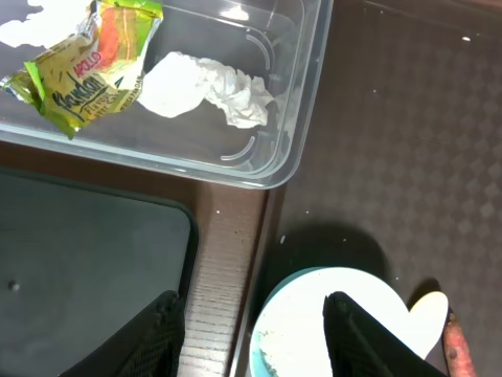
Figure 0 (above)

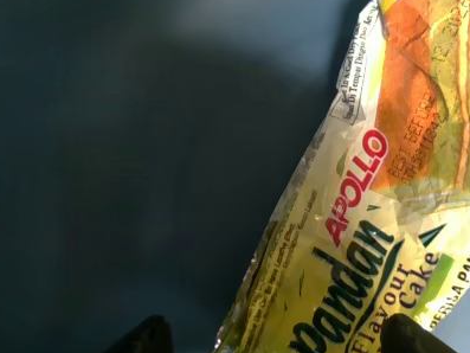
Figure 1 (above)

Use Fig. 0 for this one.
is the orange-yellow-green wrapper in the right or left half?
left
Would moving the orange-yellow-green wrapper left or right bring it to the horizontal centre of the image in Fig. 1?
left
